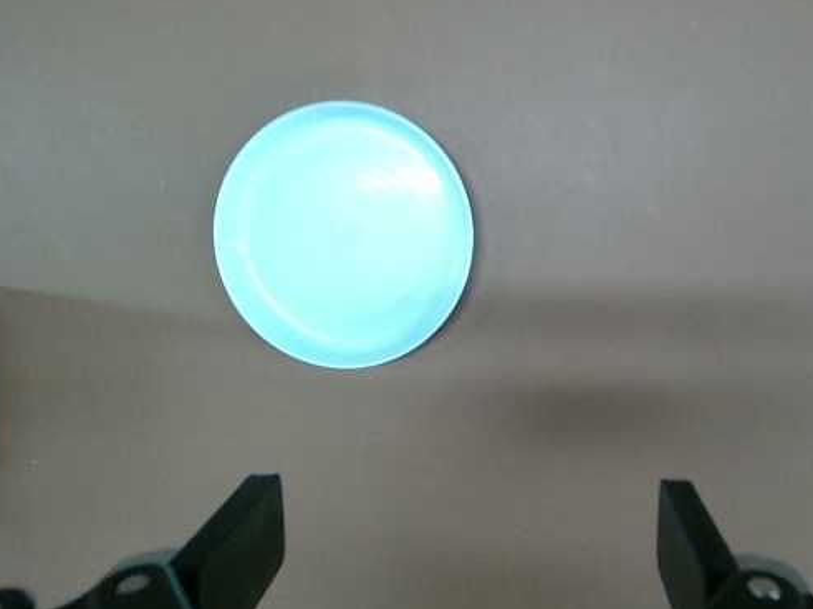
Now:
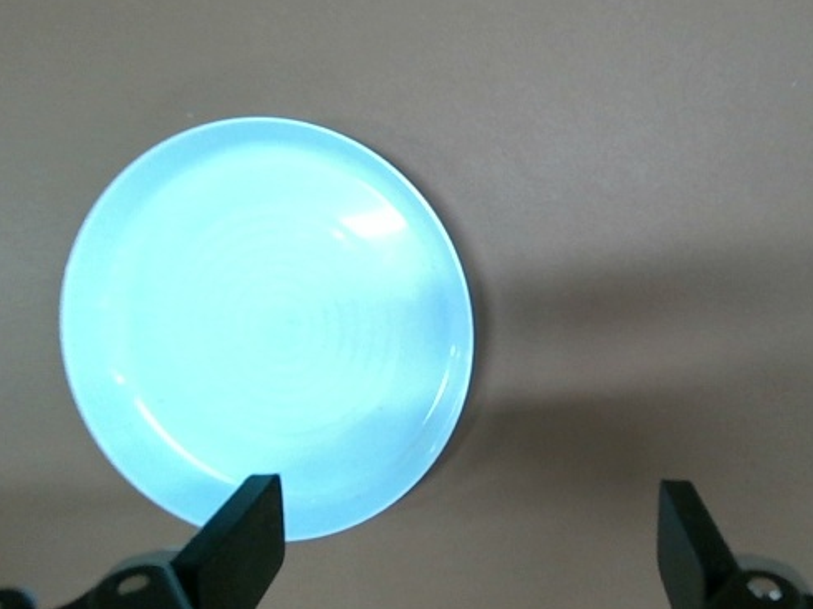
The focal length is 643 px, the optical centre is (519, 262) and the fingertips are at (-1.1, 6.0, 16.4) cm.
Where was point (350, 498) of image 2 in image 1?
[377, 349]
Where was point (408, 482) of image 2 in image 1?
[417, 342]
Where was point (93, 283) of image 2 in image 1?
[239, 189]
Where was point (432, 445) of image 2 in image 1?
[437, 321]
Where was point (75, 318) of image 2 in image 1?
[224, 208]
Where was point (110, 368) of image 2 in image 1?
[236, 241]
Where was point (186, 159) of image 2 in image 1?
[311, 122]
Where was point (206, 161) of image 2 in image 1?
[323, 125]
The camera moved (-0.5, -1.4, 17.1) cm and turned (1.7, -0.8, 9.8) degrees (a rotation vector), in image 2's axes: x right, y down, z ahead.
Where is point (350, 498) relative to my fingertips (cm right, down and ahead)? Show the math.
Same point in image 1: (377, 349)
Lens distortion: small
With the camera's turn undone = (377, 349) rotated by (-1.7, 0.8, -9.8) degrees = (404, 390)
Disparity in y = 390 − 498 = -108 px
Pixels from centre = 390 − 262 = 128 px
Depth = (focal length × move down − pixels from centre × move ahead) / disparity = (643 × (-1.4) − 128 × 17.1) / (-108) = (-900.2 − 2188.8) / (-108) = -3089 / (-108) = 28.6 cm
Right of the camera = (x − centre x) × depth / focal length = (350 − 519) × 28.6 / 643 = -7.5 cm
Down from the camera = (y − centre y) × depth / focal length = (498 − 262) × 28.6 / 643 = 10.5 cm
Offset = (right, down, depth) − fingertips = (-7.5, 10.5, 28.6) − (-1.1, 6.0, 16.4) = (-6.4, 4.5, 12.2) cm
Would the fingertips close on that exact spot? no
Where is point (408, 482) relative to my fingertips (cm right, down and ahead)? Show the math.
Same point in image 1: (417, 342)
Lens distortion: small
With the camera's turn undone = (417, 342) rotated by (-1.7, 0.8, -9.8) degrees = (442, 377)
Disparity in y = 377 − 482 = -105 px
Pixels from centre = 377 − 262 = 115 px
Depth = (focal length × move down − pixels from centre × move ahead) / disparity = (643 × (-1.4) − 115 × 17.1) / (-105) = (-900.2 − 1966.5) / (-105) = -2866.7 / (-105) = 27.3 cm
Right of the camera = (x − centre x) × depth / focal length = (408 − 519) × 27.3 / 643 = -4.7 cm
Down from the camera = (y − centre y) × depth / focal length = (482 − 262) × 27.3 / 643 = 9.3 cm
Offset = (right, down, depth) − fingertips = (-4.7, 9.3, 27.3) − (-1.1, 6.0, 16.4) = (-3.6, 3.3, 10.9) cm
Would the fingertips close on that exact spot? no
